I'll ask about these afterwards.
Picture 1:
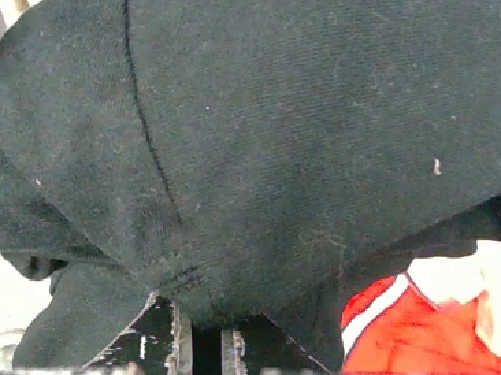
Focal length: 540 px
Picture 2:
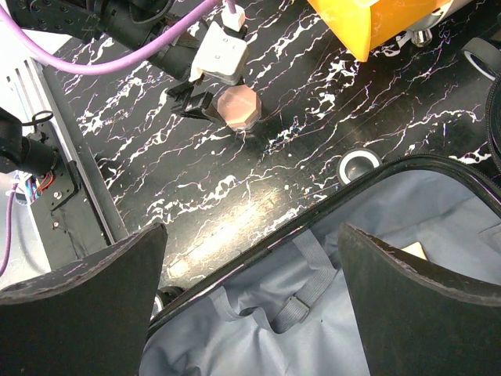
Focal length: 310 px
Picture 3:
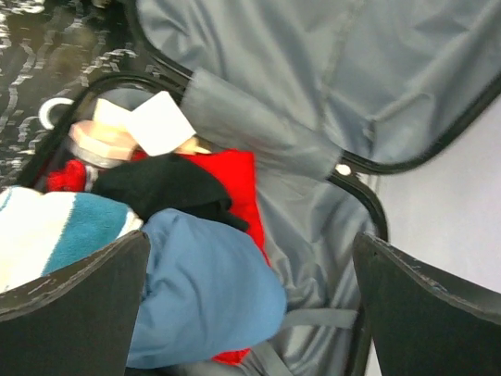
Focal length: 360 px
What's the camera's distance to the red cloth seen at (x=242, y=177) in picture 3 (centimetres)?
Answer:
47.1
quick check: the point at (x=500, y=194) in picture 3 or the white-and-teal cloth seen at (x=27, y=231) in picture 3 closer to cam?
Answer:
white-and-teal cloth seen at (x=27, y=231) in picture 3
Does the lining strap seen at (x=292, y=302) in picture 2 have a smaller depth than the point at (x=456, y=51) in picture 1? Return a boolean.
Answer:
False
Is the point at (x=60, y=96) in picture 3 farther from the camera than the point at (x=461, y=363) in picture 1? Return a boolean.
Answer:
True
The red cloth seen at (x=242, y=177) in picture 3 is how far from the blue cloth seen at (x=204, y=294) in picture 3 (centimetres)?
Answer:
20.6
